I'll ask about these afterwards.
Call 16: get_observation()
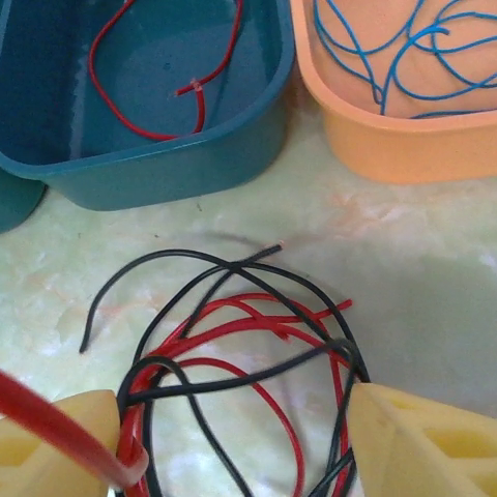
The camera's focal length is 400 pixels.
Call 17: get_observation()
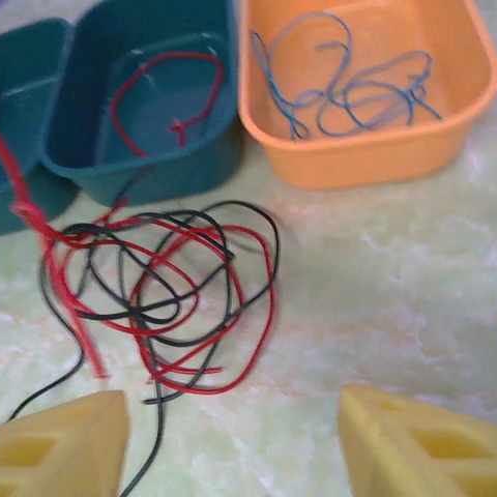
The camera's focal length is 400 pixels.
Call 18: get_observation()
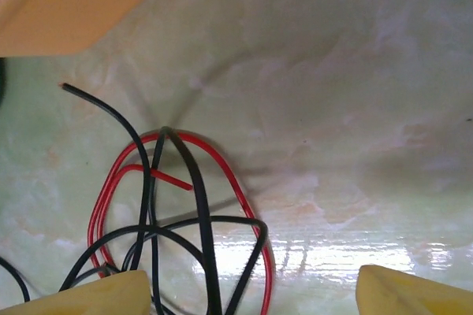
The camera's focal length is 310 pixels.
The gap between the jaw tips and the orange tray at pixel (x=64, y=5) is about 107mm.
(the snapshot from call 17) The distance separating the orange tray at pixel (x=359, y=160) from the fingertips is 211mm.
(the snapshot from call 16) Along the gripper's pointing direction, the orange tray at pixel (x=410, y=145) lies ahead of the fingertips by 96mm.
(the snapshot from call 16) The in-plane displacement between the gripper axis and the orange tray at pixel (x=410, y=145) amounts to 73mm to the right and 42mm up.
